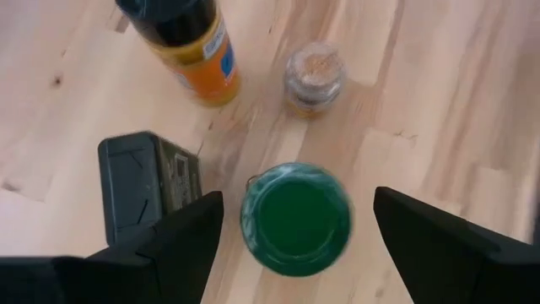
Prompt: Looking at the picture, what's the actual width of the green-lidded jar at (295,220)?
Response: Approximately 4.5 cm.

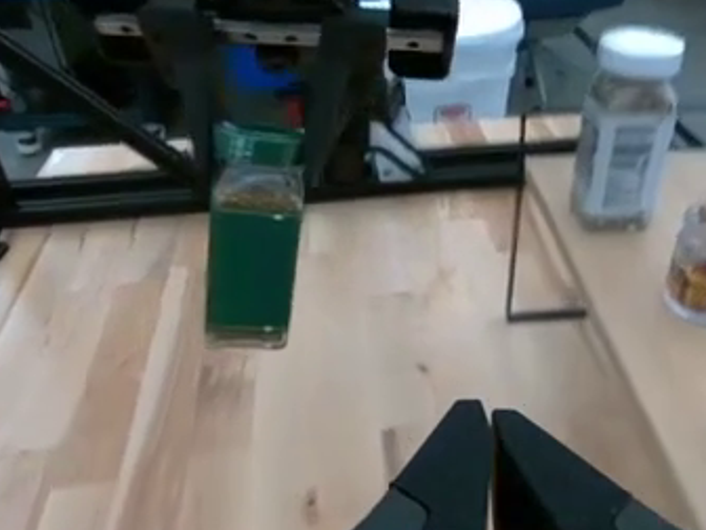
Prompt: Looking at the picture, what's the actual width of the green-lidded spice jar at (255,251)?
Response: Approximately 4.2 cm.

